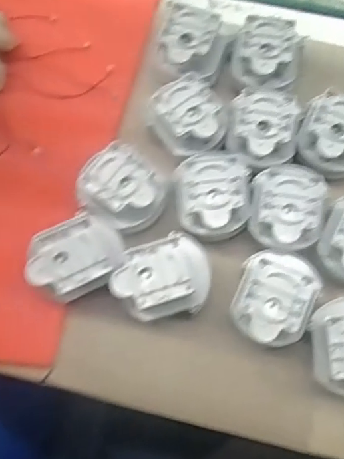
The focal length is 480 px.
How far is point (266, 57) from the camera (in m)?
0.395
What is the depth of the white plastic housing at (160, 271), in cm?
36.5
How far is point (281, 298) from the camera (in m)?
0.339
